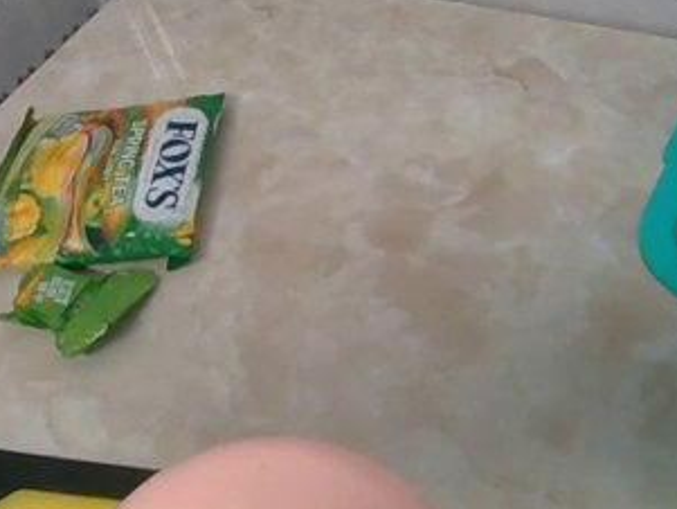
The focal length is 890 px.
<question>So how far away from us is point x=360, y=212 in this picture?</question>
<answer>51.6 cm.</answer>
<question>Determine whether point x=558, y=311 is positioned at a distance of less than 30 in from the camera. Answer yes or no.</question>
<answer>Yes</answer>
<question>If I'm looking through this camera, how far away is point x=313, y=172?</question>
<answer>It's roughly 54.7 cm from the lens.</answer>
